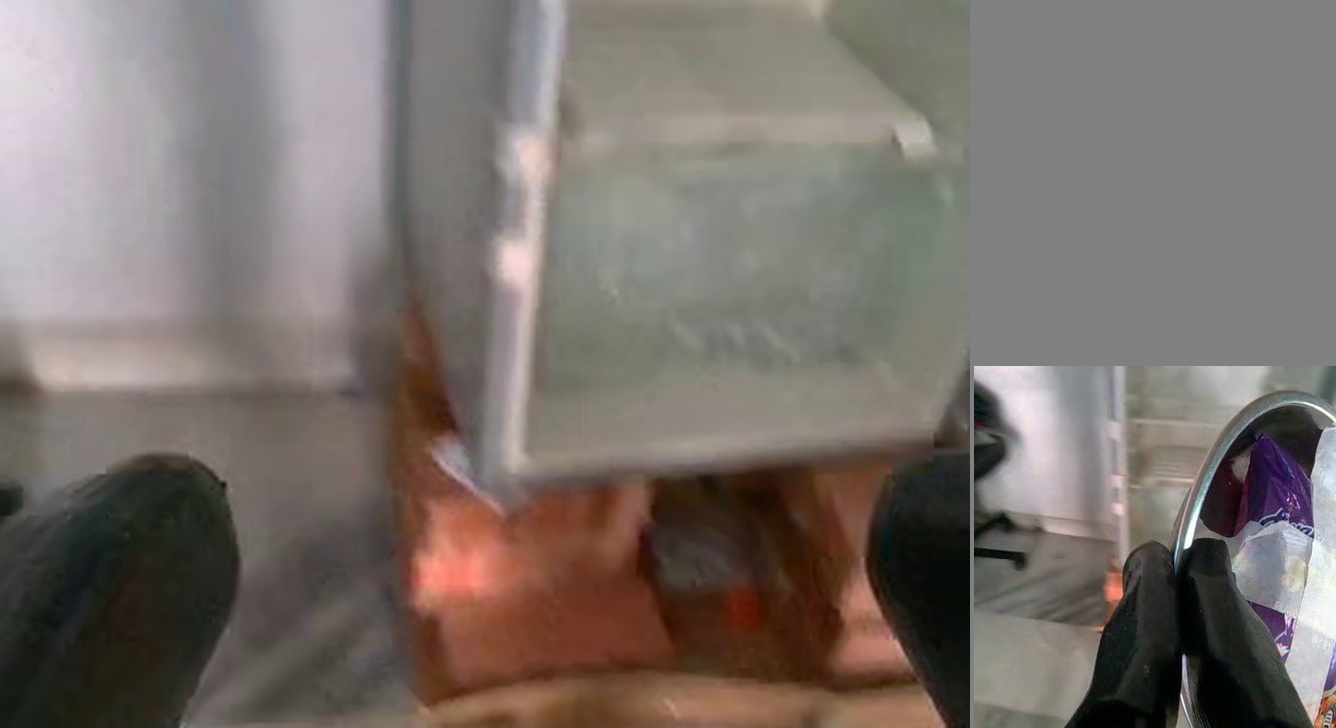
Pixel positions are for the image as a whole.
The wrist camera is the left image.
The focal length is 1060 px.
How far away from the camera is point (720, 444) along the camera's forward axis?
90.0cm

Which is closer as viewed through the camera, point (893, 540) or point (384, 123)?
point (893, 540)

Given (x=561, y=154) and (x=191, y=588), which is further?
(x=561, y=154)

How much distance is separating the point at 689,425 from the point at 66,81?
2.239 ft

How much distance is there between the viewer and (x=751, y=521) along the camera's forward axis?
3.405 feet

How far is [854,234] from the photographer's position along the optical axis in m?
0.914

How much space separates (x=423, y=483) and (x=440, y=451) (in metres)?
0.034

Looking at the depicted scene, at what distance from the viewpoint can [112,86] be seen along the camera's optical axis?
104.7cm

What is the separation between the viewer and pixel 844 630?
0.895m

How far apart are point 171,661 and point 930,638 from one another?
6.6 cm

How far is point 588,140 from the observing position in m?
0.789

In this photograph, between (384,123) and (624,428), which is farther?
(384,123)

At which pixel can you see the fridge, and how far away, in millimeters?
[739,201], 872 millimeters

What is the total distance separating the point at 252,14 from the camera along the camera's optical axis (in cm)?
102.6

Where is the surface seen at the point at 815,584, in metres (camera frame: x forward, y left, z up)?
(0.908, -0.289, -0.193)

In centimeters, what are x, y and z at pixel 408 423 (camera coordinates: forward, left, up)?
(95.6, 7.1, -5.5)

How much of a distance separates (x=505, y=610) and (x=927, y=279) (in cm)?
46.7

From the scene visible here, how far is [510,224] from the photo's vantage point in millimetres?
710
